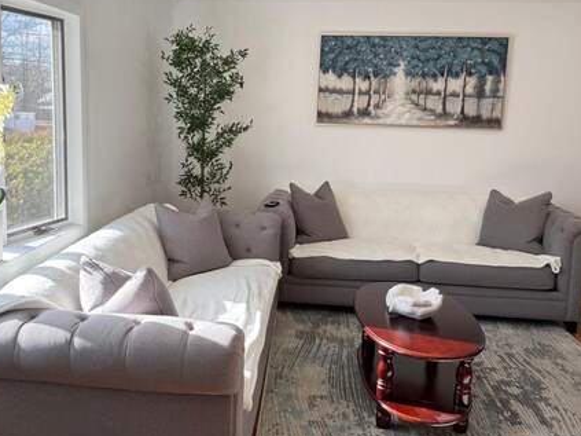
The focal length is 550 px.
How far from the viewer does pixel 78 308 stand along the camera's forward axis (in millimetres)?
2349

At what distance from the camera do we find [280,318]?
13.2 feet

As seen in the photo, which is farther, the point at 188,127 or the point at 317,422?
the point at 188,127

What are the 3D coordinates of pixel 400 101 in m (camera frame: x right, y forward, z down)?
(0.93, 4.74, -1.00)

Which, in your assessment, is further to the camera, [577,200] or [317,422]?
[577,200]

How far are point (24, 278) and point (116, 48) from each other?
6.06 feet

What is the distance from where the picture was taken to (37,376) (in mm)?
1791

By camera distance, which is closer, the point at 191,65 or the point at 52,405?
the point at 52,405

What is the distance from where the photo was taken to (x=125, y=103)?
372 centimetres

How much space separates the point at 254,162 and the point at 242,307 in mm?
2309

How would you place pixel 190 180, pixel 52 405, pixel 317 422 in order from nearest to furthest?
pixel 52 405, pixel 317 422, pixel 190 180

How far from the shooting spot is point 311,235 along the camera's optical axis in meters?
4.34

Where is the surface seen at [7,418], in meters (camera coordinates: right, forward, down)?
(-0.97, 1.87, 0.69)

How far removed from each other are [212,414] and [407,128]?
3.50m

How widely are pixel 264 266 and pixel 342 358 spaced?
731 mm

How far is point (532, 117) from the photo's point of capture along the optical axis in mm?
4735

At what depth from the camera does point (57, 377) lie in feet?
5.87

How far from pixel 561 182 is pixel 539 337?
4.99ft

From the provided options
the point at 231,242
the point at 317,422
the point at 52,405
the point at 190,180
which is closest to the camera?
the point at 52,405

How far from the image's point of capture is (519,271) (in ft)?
13.2

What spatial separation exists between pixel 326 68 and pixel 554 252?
2256 millimetres

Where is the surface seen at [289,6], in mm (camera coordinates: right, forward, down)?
(-12, 4659, -1820)

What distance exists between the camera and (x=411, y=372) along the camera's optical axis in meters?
3.05
